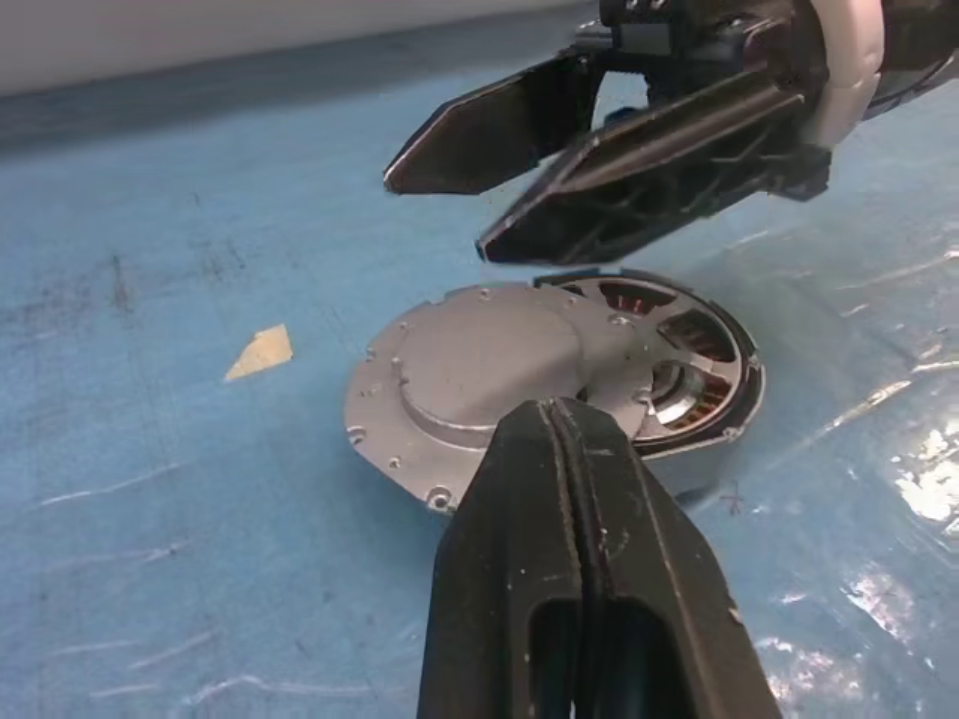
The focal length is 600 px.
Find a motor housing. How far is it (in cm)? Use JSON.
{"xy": [697, 406], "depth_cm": 18.1}
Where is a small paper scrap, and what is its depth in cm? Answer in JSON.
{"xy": [258, 351], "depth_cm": 25.1}
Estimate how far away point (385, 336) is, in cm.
19.7
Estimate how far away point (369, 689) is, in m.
0.154
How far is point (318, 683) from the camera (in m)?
0.155
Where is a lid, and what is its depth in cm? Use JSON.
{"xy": [480, 367], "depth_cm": 17.4}
